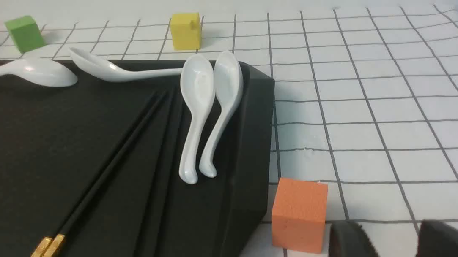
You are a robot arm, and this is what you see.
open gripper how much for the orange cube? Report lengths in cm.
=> 3.3 cm
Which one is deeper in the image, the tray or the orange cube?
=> the tray
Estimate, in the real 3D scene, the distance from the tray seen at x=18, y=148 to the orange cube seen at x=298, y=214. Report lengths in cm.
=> 27.2 cm
